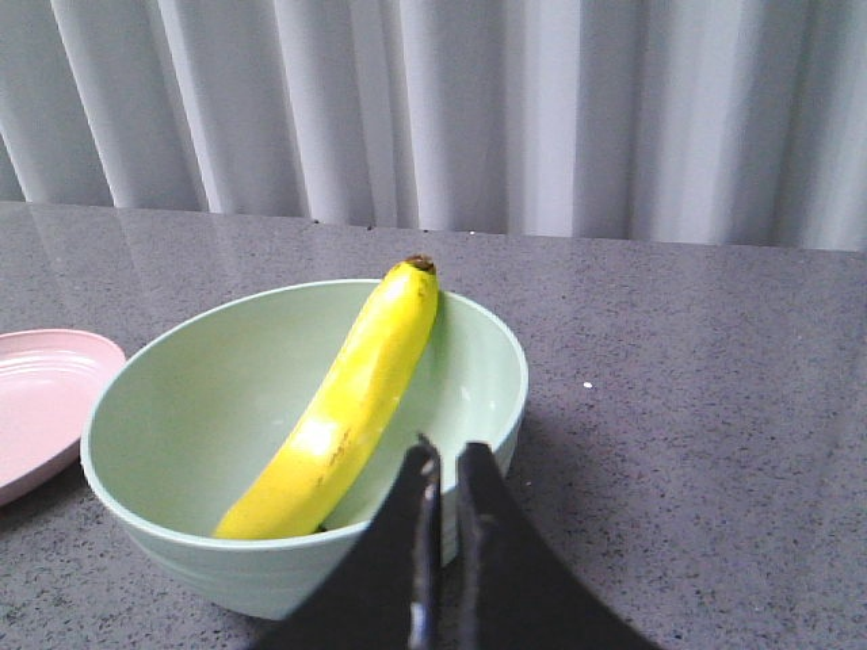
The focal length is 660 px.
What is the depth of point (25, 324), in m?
0.57
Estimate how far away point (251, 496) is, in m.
0.30
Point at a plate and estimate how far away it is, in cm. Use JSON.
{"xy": [56, 371], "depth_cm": 48.2}
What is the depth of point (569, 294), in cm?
55.1
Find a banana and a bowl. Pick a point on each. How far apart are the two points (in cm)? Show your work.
Banana: at (332, 440), depth ≈ 31.7 cm
Bowl: at (197, 412), depth ≈ 34.9 cm
Difference in the image plane ≈ 7.7 cm
Depth difference = 34.9 − 31.7 = 3.2 cm
Distance = √(difference in the image plane² + depth difference²) = √(7.7² + 3.2²) = 8.3 cm
